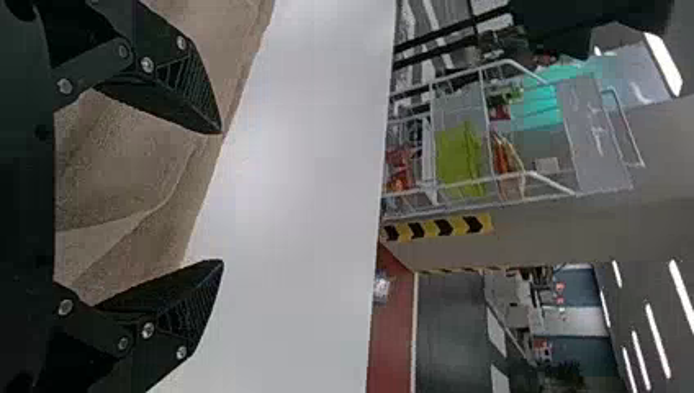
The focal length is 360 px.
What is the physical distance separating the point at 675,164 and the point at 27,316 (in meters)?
2.54

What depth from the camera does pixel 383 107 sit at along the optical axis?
0.81 meters

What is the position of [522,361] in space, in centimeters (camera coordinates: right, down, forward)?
(435.9, 424.3, 901.1)

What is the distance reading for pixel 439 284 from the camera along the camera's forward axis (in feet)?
12.89

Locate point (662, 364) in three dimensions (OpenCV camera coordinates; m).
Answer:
(5.711, 3.123, 6.519)

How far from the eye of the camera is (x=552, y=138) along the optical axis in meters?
2.31

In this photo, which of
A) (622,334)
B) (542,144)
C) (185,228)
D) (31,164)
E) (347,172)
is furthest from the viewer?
(622,334)

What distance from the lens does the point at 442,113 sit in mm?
2119

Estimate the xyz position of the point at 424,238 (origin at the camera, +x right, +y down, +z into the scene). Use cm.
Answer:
(51.8, 30.9, 254.9)

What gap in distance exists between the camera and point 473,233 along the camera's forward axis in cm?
238.3

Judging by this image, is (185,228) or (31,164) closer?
(31,164)

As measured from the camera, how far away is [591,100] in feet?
5.84

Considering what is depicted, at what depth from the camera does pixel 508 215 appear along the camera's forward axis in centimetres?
221.6

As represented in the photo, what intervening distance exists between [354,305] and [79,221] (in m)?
0.40

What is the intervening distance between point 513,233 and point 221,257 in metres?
2.29

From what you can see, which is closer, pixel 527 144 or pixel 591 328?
pixel 527 144

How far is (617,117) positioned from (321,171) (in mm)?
2211

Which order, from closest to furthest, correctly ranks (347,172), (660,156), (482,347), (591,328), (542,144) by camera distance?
(347,172)
(660,156)
(542,144)
(482,347)
(591,328)

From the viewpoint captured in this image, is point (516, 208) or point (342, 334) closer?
point (342, 334)

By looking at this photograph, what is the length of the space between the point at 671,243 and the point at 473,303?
340.6cm

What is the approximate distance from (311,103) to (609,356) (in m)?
14.32

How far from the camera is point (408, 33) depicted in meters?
4.34

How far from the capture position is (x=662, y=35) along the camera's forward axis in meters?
1.92
